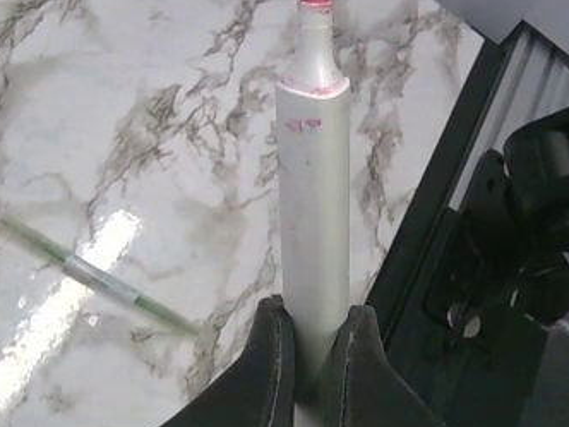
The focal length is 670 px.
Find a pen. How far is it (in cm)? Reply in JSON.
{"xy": [77, 266], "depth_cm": 41.8}
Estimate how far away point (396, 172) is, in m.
0.579
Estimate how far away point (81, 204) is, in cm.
43.7
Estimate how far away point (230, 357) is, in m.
0.438
